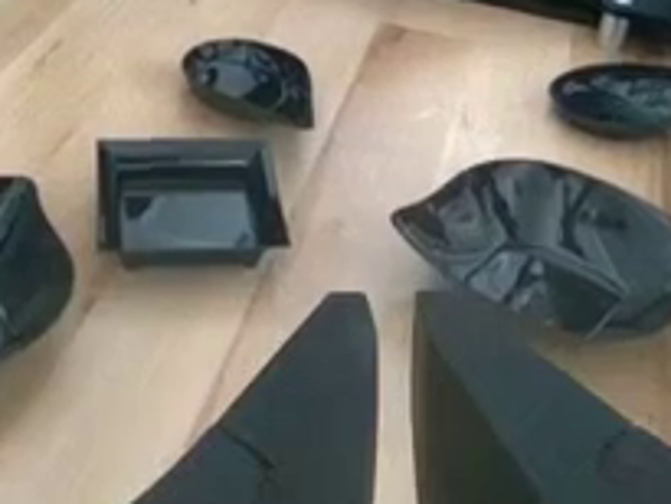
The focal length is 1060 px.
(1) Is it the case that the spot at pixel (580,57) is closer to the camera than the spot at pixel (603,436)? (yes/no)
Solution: No
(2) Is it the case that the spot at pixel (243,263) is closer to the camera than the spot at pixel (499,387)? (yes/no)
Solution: No
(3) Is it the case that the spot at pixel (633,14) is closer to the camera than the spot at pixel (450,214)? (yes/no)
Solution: No
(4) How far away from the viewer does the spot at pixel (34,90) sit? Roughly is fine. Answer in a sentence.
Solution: It's 43 cm away.
